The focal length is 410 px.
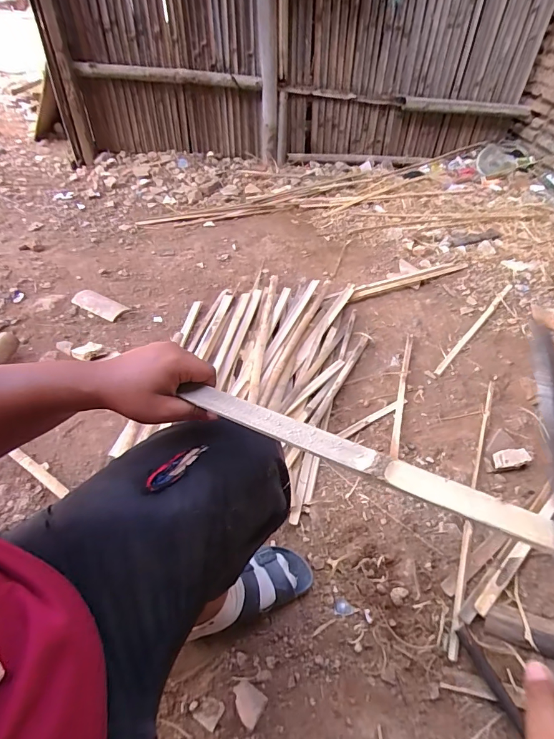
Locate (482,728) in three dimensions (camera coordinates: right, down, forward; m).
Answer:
(0.327, 0.570, 0.646)

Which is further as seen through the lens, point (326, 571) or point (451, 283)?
point (451, 283)

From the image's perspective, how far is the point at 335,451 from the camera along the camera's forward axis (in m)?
0.358

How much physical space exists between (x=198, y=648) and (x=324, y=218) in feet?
5.627

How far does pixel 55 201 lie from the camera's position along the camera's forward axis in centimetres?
192.0

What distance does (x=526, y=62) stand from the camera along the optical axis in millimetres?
2136

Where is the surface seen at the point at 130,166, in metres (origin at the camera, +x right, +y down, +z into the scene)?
(-0.790, -1.092, 2.186)

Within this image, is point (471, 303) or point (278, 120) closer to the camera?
point (471, 303)

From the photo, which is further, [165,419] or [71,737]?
[165,419]

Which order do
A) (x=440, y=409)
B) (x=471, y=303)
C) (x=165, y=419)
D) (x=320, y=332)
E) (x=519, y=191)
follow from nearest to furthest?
(x=165, y=419) < (x=440, y=409) < (x=320, y=332) < (x=471, y=303) < (x=519, y=191)

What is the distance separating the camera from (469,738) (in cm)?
63.8

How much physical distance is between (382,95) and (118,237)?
60.07 inches

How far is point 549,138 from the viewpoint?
2.167 metres

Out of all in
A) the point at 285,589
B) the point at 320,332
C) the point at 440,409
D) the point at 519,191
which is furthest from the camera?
the point at 519,191

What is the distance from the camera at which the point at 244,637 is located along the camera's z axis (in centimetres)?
70.9

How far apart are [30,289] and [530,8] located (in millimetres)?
2613

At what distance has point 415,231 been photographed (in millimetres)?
1761

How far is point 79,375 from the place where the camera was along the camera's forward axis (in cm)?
40.5

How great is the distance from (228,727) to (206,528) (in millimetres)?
430

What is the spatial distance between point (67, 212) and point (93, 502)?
1.821 metres

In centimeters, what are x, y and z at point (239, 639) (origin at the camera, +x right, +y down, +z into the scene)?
(-6.6, 47.0, 70.7)

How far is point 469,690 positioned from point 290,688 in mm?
300

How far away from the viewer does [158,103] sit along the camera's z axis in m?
2.200
